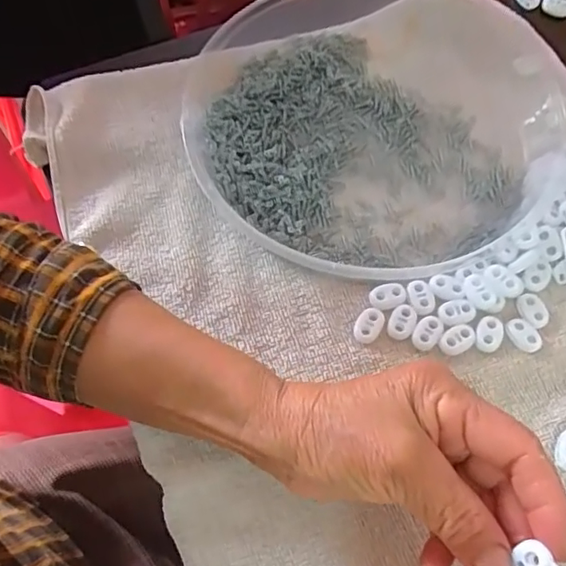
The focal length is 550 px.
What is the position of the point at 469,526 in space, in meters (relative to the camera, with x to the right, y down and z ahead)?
(0.071, 0.094, 0.200)

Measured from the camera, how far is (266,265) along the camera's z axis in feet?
1.122

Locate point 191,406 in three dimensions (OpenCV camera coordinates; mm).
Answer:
(-43, 58, 248)

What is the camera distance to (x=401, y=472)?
0.202m

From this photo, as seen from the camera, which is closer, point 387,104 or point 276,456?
point 276,456

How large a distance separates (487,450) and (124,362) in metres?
0.162

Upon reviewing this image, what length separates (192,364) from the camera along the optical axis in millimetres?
250

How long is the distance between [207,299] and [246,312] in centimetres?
2.5

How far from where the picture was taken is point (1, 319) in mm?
264

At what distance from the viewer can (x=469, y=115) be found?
0.400 m

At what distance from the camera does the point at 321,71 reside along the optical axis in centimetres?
40.9

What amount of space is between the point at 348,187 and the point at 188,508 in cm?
22.5

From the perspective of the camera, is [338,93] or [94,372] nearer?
[94,372]

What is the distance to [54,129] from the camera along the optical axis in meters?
0.378

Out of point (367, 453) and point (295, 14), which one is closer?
point (367, 453)

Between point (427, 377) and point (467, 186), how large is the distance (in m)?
0.190

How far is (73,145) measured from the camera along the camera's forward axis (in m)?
0.379

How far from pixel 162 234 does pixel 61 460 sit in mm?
225

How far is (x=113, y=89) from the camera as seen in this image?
0.411 metres

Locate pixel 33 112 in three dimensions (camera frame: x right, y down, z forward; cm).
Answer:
(-17.9, -11.9, 41.0)

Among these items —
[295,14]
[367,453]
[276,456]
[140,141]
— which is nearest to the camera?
[367,453]

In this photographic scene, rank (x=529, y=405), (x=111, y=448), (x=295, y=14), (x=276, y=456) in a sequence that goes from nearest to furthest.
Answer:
(x=276, y=456)
(x=529, y=405)
(x=295, y=14)
(x=111, y=448)

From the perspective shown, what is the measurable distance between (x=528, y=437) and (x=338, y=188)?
212 mm
